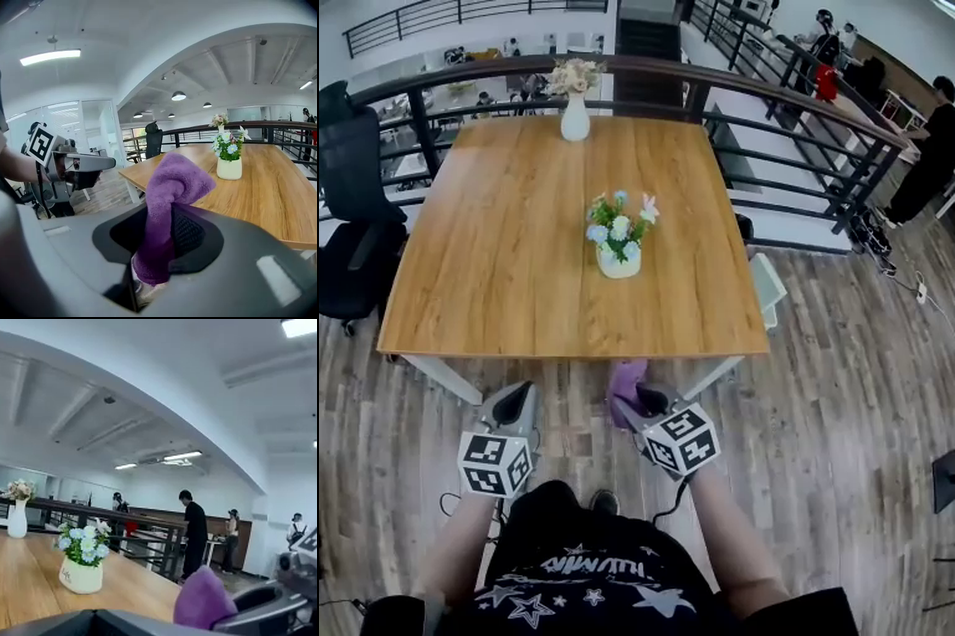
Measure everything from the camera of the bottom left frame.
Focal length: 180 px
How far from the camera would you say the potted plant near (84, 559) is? 0.39 meters
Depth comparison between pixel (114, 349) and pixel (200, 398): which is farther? Pixel (200, 398)
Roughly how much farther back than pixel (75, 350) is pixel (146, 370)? 0.59 meters
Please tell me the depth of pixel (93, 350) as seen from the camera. 1.39 meters
